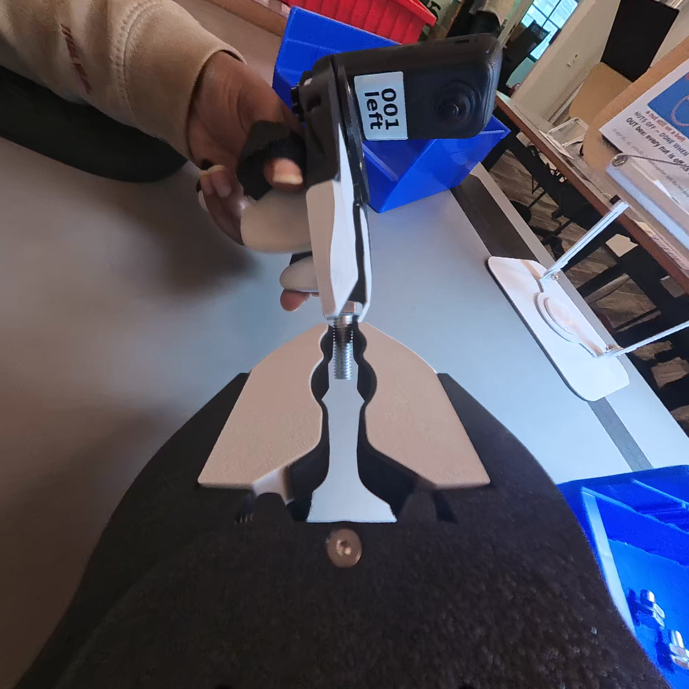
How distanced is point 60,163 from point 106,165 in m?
0.030

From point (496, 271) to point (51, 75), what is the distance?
46.5 cm

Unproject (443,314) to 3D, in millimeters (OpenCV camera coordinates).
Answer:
(106, -33, 311)

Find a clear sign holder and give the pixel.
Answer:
(559, 328)

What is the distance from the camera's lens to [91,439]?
14.0 centimetres

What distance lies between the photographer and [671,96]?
0.285 metres

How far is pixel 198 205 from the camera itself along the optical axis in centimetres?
24.7

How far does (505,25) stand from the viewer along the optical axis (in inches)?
163.22

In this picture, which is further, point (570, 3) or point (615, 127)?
point (570, 3)

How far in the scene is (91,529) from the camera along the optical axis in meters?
0.125

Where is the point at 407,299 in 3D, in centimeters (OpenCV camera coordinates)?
(6.5, -4.6, 29.8)

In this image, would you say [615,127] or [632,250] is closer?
[615,127]

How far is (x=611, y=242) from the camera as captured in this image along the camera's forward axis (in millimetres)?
3657

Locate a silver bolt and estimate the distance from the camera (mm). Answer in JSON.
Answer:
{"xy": [343, 357], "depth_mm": 139}

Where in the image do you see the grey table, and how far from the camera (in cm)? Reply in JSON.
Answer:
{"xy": [112, 298], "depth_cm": 17.8}

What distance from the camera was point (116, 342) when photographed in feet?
0.546

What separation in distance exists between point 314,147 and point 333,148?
0.035ft

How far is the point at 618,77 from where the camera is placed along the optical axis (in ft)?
4.634

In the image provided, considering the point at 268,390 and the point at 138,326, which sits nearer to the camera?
the point at 268,390

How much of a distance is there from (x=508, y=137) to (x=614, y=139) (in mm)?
2026
